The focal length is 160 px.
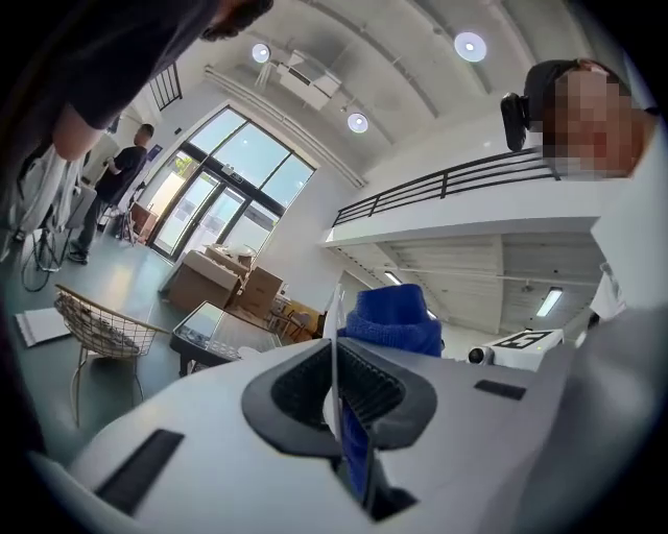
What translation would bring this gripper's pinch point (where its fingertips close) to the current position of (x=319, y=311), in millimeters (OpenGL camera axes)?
(-387, -1360, -4548)

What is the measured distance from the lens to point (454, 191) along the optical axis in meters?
1.82

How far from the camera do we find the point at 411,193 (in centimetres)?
272.5

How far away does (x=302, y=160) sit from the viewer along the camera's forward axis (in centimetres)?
451.6

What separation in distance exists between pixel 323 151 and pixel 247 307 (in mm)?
4629

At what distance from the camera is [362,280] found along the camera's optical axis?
5.47 meters

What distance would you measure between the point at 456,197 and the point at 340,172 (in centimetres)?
389.3

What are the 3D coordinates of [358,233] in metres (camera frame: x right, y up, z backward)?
(0.519, 0.632, -3.086)

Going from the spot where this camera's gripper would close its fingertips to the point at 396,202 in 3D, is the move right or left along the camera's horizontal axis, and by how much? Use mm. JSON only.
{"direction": "right", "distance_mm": 1276}

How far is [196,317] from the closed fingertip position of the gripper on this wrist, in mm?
989

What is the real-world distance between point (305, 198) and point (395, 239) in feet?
9.83

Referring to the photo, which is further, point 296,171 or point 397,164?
point 296,171

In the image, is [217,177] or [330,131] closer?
[217,177]

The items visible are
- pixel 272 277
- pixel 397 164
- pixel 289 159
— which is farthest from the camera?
pixel 289 159

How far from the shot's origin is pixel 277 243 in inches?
157.69

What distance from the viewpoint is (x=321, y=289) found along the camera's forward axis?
468.1 centimetres

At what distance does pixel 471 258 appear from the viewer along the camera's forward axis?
2.05 m

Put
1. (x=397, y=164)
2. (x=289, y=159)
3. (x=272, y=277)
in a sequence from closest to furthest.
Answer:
(x=272, y=277)
(x=397, y=164)
(x=289, y=159)

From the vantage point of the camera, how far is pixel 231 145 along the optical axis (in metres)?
3.41

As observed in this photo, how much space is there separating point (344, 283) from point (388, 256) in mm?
2301

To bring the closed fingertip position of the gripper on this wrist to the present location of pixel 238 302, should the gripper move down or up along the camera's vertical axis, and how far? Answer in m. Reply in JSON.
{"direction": "down", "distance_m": 0.649}

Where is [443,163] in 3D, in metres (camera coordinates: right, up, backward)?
(2.077, 1.913, -2.308)

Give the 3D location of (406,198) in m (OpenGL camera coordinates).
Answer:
(1.416, 1.267, -2.735)

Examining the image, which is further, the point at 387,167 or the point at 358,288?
the point at 358,288

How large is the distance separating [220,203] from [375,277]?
546.2 centimetres

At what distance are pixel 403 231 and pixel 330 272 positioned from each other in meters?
2.96

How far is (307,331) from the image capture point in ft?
13.08
